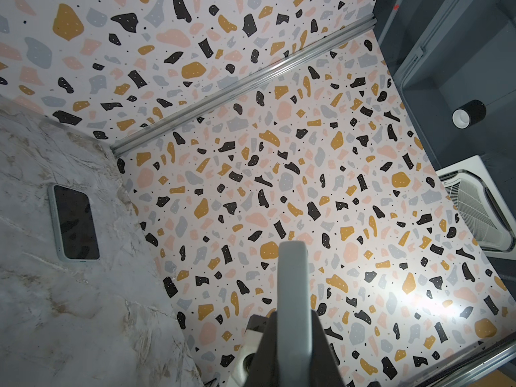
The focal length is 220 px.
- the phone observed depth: 43.7 cm
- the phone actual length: 14.8 cm
